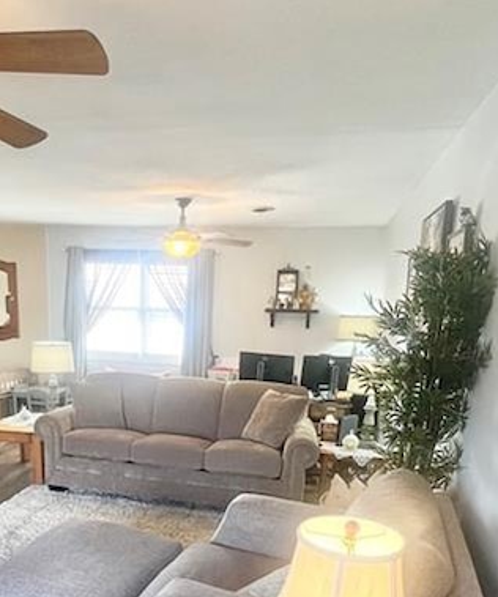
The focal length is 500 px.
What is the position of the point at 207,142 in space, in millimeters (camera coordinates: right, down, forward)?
(-265, -844, 2976)

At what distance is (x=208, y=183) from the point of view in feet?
12.9

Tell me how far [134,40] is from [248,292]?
454 centimetres

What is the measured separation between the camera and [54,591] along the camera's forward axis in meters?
1.56

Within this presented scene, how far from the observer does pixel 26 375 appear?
5928 millimetres

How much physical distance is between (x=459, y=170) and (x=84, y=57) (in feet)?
6.70

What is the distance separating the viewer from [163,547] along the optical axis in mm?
2024

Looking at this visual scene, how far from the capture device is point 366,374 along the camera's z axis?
2337mm

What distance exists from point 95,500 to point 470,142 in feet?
10.6

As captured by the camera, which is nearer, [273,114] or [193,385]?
[273,114]

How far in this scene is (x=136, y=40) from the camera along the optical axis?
1841mm

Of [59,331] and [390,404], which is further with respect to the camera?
[59,331]

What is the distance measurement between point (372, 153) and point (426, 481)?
1.99 m

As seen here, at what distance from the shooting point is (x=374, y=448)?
2421 millimetres

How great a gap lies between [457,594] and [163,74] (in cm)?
204

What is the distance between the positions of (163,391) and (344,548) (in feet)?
11.5

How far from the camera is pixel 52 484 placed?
143 inches

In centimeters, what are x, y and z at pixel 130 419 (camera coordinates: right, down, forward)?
(-102, 105, 403)

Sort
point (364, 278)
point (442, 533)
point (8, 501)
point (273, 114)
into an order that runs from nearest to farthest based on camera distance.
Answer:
point (442, 533), point (273, 114), point (8, 501), point (364, 278)

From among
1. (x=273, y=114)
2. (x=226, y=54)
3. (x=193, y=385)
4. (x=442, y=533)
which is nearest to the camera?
(x=442, y=533)

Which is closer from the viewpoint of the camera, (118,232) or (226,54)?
(226,54)

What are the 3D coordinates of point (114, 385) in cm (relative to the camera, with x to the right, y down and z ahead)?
(-118, 77, 413)

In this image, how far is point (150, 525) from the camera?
10.5 feet
